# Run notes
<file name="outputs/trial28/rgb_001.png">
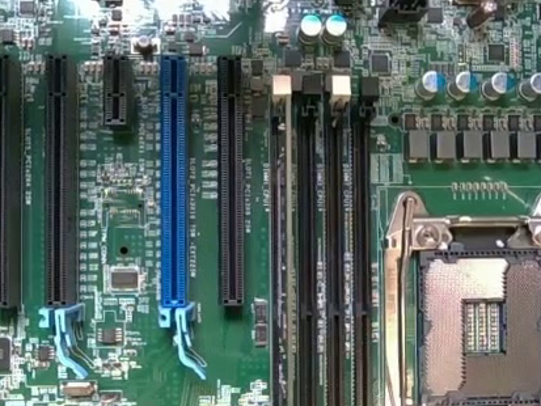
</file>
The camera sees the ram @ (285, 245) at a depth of 19.2 cm.
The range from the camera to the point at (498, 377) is 19.3 cm.
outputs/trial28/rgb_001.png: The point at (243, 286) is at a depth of 18.8 cm.
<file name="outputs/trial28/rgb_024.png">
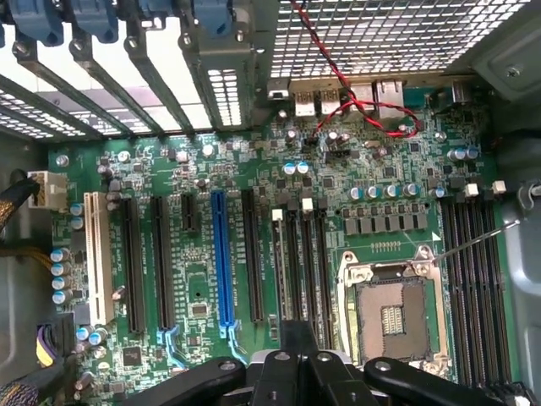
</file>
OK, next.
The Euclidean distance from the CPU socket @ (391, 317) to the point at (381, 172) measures 10.4 cm.
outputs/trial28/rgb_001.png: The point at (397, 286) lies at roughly 19.4 cm from the camera.
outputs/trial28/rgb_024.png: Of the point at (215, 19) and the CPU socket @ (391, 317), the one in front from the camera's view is the point at (215, 19).
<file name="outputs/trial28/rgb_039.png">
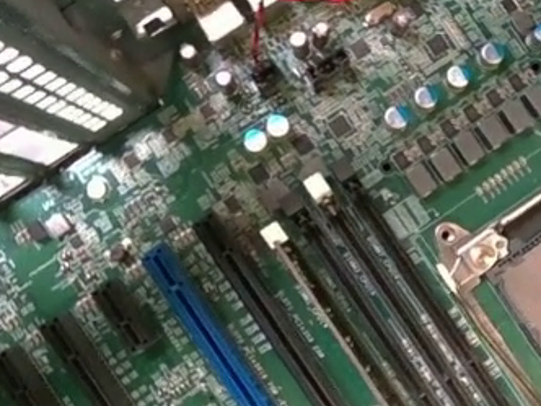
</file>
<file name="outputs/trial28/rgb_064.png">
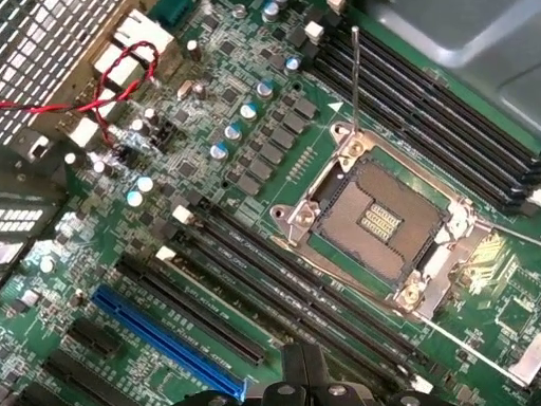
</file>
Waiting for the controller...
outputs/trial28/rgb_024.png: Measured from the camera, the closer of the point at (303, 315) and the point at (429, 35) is the point at (429, 35).
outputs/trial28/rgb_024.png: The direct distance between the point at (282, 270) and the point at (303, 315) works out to 3.5 cm.
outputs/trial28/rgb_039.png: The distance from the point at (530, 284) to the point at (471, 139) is 5.6 cm.
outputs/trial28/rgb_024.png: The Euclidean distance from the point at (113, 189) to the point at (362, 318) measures 19.6 cm.
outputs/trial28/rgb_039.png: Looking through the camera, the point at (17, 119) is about 18.4 cm away.
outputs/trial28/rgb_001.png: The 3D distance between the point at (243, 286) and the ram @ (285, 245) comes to 2.2 cm.
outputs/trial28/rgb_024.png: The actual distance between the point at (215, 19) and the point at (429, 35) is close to 11.4 cm.
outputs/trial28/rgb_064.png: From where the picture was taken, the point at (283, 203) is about 22.5 cm away.
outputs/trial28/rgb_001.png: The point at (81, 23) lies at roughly 19.6 cm from the camera.
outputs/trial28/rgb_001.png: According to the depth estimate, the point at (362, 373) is 19.0 cm from the camera.
